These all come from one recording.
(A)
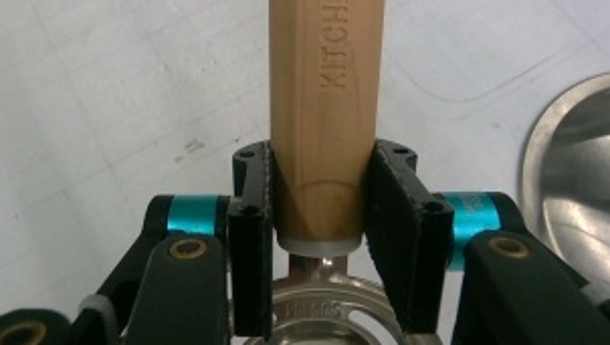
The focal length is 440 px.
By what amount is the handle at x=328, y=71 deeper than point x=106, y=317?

About 29 millimeters

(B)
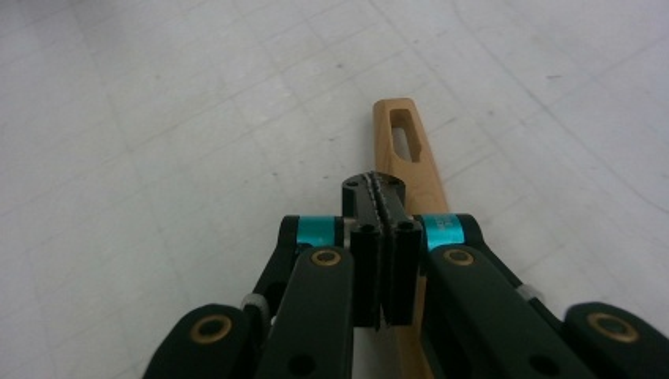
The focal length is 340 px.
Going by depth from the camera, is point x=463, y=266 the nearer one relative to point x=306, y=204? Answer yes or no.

Yes

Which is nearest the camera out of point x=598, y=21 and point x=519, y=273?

Point x=519, y=273

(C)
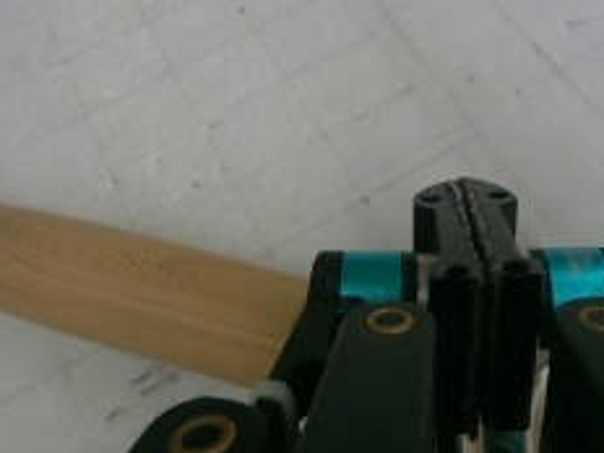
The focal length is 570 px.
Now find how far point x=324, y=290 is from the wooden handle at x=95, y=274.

About 57 millimeters

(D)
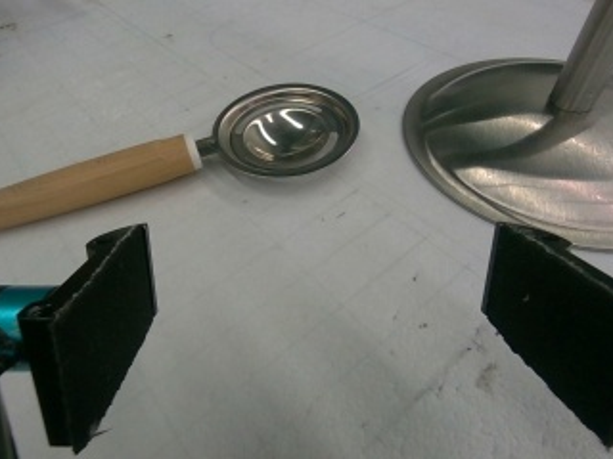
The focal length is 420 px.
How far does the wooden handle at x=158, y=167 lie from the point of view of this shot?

About 189 millimeters

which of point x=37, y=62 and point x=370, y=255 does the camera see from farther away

Point x=37, y=62

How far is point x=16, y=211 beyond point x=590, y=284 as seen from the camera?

About 106 millimeters

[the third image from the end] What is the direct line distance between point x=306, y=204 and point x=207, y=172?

About 42 millimeters

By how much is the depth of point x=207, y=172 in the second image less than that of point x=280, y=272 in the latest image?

29 millimeters

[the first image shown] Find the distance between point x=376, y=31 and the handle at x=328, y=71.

About 13 millimeters

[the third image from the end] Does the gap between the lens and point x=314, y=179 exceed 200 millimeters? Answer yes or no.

No

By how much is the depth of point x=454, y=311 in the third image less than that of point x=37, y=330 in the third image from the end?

45 millimeters

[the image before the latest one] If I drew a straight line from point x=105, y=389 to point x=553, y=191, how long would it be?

About 100 millimeters

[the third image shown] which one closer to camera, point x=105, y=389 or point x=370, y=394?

Point x=370, y=394

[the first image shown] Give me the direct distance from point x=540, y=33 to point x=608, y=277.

About 127 millimeters

